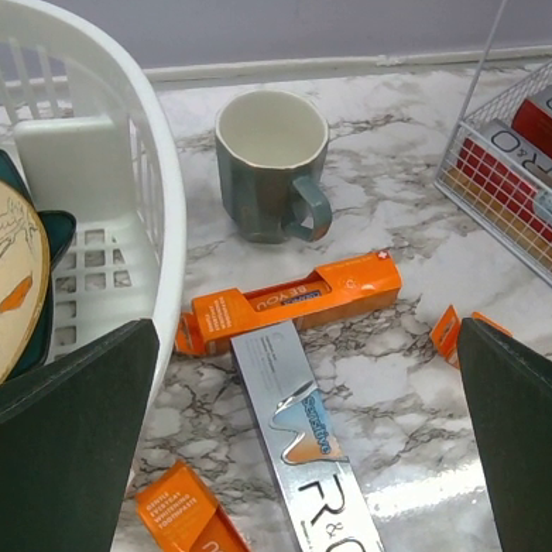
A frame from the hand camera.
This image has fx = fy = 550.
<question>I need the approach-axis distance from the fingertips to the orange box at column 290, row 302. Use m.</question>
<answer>About 0.164m.</answer>
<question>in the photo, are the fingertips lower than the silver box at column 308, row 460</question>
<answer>No.</answer>
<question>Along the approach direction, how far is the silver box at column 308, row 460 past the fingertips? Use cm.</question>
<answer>It's 4.7cm.</answer>
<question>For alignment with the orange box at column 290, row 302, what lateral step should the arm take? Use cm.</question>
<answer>Looks like 2.0cm to the left.</answer>
